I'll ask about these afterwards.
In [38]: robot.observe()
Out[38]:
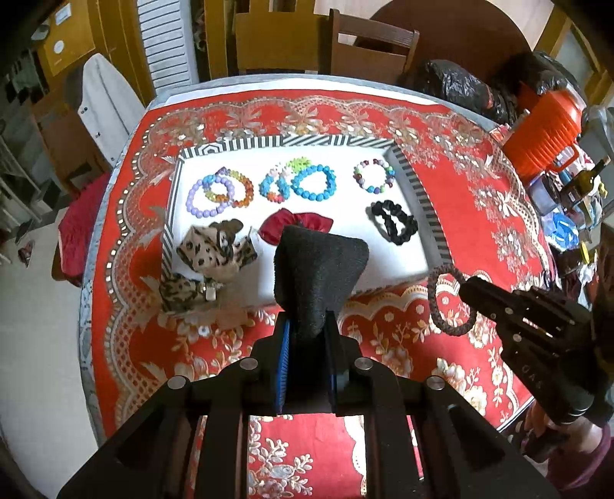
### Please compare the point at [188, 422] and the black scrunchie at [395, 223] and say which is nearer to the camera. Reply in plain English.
The point at [188, 422], by the look of it.

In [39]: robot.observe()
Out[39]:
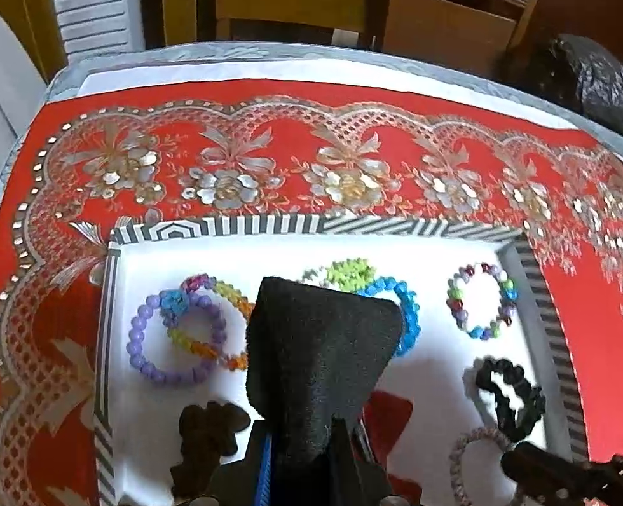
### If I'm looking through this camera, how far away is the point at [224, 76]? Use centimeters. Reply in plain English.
41.3 cm or so.

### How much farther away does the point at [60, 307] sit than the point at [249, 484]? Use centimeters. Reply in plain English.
Looks like 16.4 cm.

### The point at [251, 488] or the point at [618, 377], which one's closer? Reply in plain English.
Going with the point at [251, 488].

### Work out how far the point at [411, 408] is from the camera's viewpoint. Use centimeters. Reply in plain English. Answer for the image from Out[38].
About 6.3 cm.

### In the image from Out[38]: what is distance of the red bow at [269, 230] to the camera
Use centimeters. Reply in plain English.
Estimated at 26.5 cm.

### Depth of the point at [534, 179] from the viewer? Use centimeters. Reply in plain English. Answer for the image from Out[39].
41.8 cm from the camera.

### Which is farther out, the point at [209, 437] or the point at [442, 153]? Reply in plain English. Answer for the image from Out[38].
My answer is the point at [442, 153].

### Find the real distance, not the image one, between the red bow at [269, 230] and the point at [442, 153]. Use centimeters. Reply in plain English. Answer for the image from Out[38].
~39.9 cm

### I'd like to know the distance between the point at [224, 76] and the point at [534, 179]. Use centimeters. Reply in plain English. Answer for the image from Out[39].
~38.0 cm

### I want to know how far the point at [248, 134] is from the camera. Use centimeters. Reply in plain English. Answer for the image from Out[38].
Around 34.6 cm.

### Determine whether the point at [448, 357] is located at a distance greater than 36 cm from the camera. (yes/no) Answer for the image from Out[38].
no

